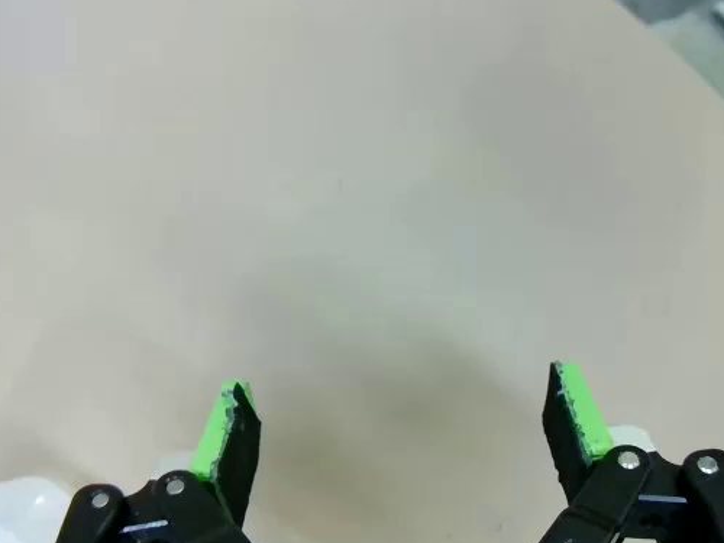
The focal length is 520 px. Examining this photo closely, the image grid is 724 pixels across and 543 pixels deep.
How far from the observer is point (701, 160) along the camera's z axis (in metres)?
0.269

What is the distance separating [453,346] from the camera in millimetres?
246

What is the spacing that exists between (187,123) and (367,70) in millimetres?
94

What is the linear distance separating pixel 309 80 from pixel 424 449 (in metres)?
0.190

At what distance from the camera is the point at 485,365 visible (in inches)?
9.71

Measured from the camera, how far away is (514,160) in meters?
0.257

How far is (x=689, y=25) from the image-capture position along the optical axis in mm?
1353

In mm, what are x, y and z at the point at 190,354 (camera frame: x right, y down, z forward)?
(-80, 39, 235)

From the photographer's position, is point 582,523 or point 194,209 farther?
point 194,209

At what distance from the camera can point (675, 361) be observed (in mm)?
257

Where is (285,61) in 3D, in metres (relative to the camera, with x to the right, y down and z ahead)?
(-0.039, -0.106, 0.250)

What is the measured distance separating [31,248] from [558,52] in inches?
11.90

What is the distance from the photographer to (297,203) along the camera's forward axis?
0.245 meters

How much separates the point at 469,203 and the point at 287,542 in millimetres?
189

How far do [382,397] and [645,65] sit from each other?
24.6 cm

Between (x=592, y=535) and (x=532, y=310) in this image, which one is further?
(x=532, y=310)

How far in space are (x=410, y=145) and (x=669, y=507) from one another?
20.2cm

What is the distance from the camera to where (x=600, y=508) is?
85 mm

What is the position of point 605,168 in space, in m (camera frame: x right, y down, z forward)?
(0.132, -0.056, 0.261)

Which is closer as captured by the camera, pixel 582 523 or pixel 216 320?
pixel 582 523

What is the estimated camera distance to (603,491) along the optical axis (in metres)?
0.090
